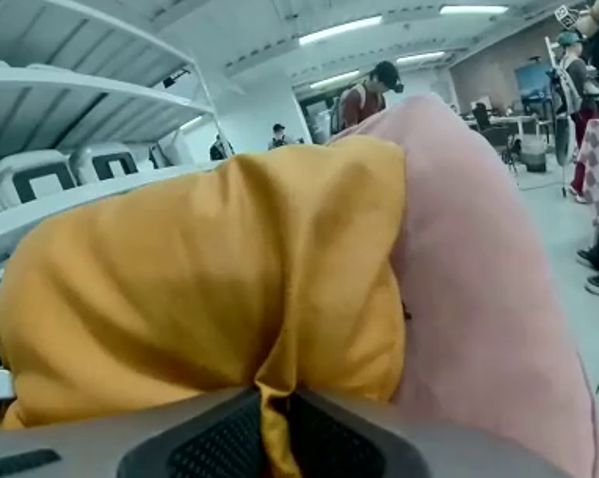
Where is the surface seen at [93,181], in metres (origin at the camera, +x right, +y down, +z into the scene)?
(-0.816, -0.265, 0.755)

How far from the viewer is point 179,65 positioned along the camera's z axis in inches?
58.49

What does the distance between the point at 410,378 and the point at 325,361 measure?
0.173 feet

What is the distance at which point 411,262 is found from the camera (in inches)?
5.12

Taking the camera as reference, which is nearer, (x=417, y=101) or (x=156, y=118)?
(x=417, y=101)

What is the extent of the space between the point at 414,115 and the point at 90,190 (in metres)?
0.808

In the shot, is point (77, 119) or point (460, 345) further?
point (77, 119)

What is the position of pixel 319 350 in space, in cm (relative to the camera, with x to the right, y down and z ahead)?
(1.0, 5.0, 10.0)

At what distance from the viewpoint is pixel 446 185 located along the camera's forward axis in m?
0.131

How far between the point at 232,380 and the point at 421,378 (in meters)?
0.098

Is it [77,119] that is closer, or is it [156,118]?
[77,119]

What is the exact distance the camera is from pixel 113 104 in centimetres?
86.1

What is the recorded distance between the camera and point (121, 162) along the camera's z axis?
2.995 feet

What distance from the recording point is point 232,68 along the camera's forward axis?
3.726 m

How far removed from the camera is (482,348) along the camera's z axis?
8.9 centimetres

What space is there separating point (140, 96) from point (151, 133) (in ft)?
2.296

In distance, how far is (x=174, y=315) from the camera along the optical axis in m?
0.100

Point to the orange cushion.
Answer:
(192,287)
